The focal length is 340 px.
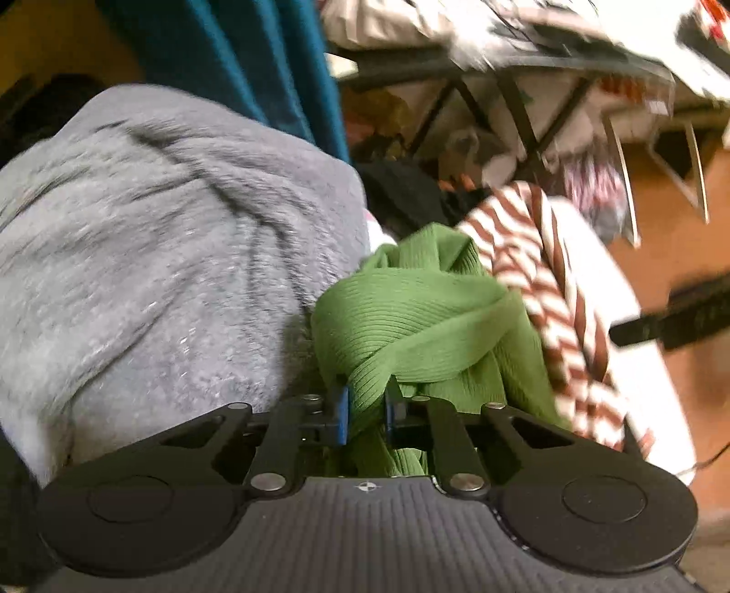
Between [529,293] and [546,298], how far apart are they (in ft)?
0.201

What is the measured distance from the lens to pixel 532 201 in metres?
0.385

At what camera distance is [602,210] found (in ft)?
2.787

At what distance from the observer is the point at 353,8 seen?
13.83 inches

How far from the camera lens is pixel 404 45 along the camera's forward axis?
1.275 ft

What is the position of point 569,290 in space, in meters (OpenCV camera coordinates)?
(0.228, -0.011, 0.334)

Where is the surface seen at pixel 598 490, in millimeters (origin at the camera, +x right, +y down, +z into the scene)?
(45, 37, 47)

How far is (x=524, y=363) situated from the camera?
22.0 centimetres

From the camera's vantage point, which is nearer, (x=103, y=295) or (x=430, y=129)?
(x=103, y=295)

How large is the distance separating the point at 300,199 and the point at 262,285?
0.213ft

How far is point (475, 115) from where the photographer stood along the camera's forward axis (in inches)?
36.77

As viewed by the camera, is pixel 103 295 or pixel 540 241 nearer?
pixel 103 295

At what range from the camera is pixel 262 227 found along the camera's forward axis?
216mm

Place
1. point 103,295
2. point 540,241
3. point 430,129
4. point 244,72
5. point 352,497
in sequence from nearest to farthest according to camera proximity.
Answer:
point 352,497 < point 103,295 < point 244,72 < point 540,241 < point 430,129

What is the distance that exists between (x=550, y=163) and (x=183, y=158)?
3.032 ft

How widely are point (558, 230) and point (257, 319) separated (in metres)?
0.370

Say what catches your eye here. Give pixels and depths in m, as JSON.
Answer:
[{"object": "grey fluffy robe", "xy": [160, 256], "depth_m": 0.172}, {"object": "green ribbed garment", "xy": [420, 315], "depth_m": 0.162}]

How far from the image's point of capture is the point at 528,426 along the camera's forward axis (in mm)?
79
